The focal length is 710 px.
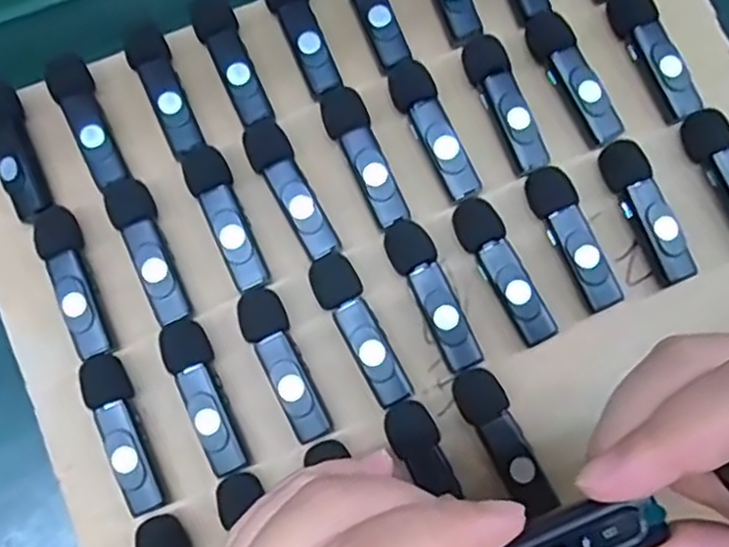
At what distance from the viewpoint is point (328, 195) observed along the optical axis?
30.5cm

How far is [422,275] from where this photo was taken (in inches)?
11.70

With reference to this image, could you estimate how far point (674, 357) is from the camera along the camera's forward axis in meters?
0.174

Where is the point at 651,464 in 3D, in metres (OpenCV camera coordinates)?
(0.065, 0.043, 0.161)

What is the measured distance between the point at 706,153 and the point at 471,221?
108 millimetres

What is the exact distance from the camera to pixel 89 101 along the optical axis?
309mm

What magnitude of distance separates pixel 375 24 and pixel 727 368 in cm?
21.8

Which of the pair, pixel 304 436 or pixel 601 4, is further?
pixel 601 4

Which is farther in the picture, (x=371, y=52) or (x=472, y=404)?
(x=371, y=52)

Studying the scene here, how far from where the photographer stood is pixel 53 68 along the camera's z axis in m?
0.309

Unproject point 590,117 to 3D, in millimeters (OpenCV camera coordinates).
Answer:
(99, -68, 316)

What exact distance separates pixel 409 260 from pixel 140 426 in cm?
12.9

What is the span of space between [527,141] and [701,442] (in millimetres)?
181

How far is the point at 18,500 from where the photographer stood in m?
0.309

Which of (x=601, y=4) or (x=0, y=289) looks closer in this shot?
(x=0, y=289)

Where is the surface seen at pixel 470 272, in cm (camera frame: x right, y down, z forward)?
(4.5, 0.0, 30.7)

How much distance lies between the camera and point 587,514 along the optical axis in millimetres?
169

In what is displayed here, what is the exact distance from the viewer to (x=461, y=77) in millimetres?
324

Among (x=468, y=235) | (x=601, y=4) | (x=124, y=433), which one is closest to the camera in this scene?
(x=124, y=433)

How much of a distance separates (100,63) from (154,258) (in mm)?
96

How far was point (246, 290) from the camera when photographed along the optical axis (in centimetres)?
29.5

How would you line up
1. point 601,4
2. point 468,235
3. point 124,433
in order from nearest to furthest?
point 124,433, point 468,235, point 601,4

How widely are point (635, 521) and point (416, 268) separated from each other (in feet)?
0.496
